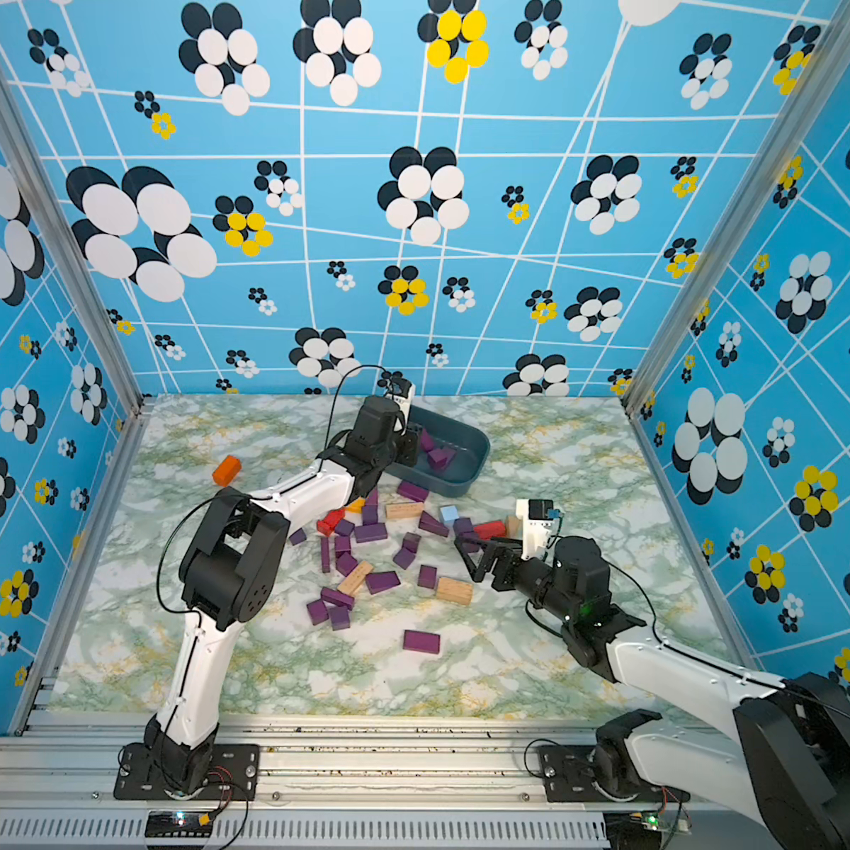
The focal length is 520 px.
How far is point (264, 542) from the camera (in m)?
0.558
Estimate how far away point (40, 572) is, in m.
0.917
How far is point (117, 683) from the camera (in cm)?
83.8
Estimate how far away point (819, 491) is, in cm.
77.5
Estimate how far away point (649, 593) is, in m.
0.924
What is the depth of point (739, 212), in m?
0.889
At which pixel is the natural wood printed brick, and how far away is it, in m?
(396, 511), 1.025 m
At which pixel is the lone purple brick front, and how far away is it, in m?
(427, 642), 0.866 m
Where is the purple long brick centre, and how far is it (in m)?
(377, 582), 0.937 m
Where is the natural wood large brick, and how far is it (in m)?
(448, 589), 0.905 m
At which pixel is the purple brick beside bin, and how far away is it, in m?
(408, 490), 1.060 m
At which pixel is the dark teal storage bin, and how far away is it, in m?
(471, 444), 1.103 m
